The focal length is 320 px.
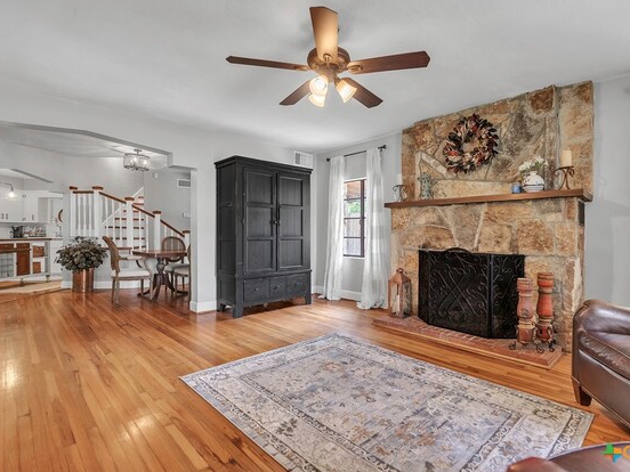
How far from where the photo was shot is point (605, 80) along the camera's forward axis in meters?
2.73

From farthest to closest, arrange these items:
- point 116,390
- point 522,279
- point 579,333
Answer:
point 522,279, point 116,390, point 579,333

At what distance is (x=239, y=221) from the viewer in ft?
13.7

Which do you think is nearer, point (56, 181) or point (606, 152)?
point (606, 152)

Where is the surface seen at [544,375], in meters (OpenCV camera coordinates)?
(1.78, 1.08, 2.34)

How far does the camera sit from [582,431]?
1652 millimetres

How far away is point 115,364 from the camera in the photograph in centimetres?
270

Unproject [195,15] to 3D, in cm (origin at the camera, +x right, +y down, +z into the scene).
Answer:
(-76, -143, 208)

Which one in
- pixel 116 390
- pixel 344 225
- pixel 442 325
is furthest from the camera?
pixel 344 225

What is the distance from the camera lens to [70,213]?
21.7 feet

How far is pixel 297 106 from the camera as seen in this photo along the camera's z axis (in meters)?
3.54

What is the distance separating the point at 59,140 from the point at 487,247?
691 centimetres

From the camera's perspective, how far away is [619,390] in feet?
5.22

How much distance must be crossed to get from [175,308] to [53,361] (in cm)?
194

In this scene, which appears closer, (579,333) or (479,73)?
(579,333)

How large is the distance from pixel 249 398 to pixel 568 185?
3.33 metres

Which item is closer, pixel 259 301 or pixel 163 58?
pixel 163 58

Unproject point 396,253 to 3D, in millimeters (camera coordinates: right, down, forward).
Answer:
(1087, 233, 4101)

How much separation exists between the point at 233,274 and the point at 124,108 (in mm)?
2259

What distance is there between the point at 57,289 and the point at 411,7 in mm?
7445

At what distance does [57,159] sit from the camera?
6766 millimetres

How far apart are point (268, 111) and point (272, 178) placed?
1043 mm

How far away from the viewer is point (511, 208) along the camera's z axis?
3064 mm
